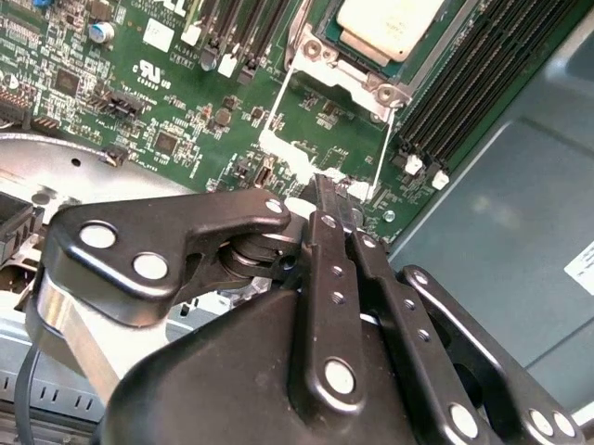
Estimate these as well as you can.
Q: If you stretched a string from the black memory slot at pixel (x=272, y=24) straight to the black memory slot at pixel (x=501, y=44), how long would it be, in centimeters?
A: 12.0cm
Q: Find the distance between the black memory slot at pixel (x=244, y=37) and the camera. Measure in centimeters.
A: 18.4cm
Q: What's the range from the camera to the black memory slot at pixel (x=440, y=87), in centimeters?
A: 20.1cm
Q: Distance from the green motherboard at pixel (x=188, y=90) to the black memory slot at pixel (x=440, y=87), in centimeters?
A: 13.8cm
